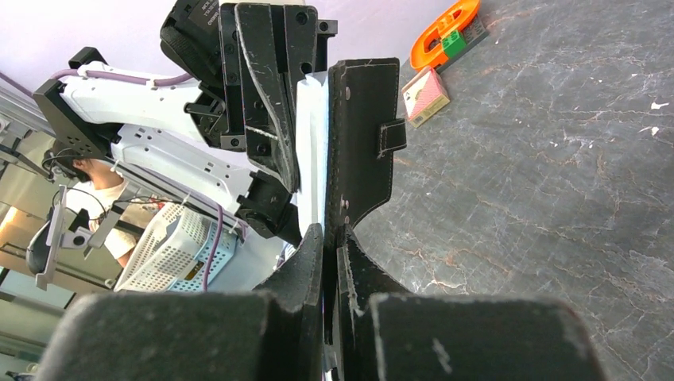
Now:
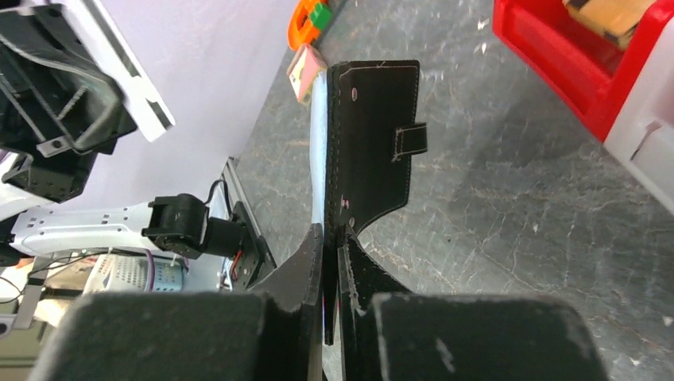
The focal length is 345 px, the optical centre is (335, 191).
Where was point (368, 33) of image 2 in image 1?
[505, 76]
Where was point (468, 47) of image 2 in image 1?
[633, 124]
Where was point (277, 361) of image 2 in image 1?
on the gripper
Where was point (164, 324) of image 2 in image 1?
on the gripper
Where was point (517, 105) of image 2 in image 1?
out of view
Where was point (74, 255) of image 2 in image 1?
[153, 196]
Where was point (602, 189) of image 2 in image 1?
out of view
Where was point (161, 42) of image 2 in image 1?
hidden
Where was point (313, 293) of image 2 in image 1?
on the gripper
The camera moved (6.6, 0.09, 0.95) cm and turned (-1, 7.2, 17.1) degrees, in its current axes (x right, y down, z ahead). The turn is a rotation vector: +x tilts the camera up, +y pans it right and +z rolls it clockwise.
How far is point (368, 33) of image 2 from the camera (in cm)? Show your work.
Same point in image 1: (505, 76)
Lens distortion: small
With the camera's turn undone = (505, 76) rotated by (1, -7.2, -17.1) degrees = (416, 38)
Disparity in x = 416 - 368 = 48 px
Pixels from centre = 416 - 335 = 81 px
Depth = (focal length * move right - pixels from centre * move ahead) / disparity = (345 * 6.6 - 81 * 0.95) / 48 = (2277 - 76.95) / 48 = 2200.05 / 48 = 45.8 cm
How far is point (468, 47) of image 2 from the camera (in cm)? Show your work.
Same point in image 1: (633, 124)
Lens distortion: small
With the camera's turn undone = (633, 124) rotated by (1, -7.2, -17.1) degrees = (536, 52)
Disparity in x = 536 - 468 = 68 px
Pixels from centre = 536 - 335 = 201 px
Depth = (focal length * move right - pixels from centre * move ahead) / disparity = (345 * 6.6 - 201 * 0.95) / 68 = (2277 - 190.95) / 68 = 2086.05 / 68 = 30.7 cm
